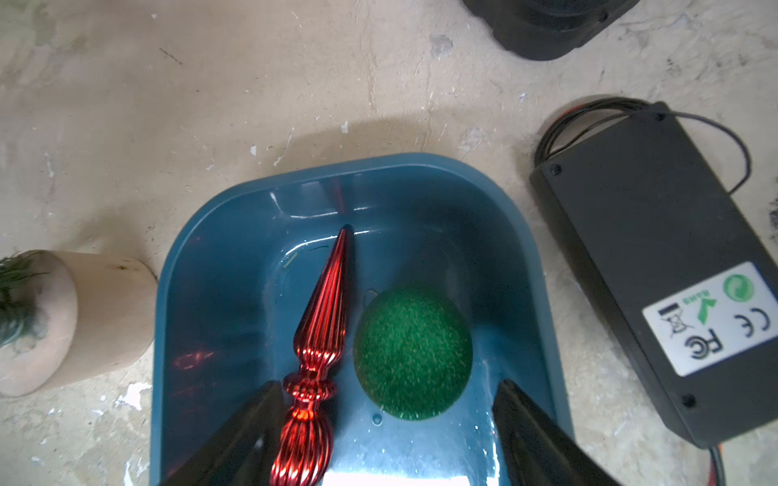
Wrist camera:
how wide the green glitter ball is?
5.3 centimetres.

the slim red drop vs the green glitter ball, which is further away
The slim red drop.

Distance of the green glitter ball near 411,343 relative to the slim red drop near 304,458?
8.3 centimetres.

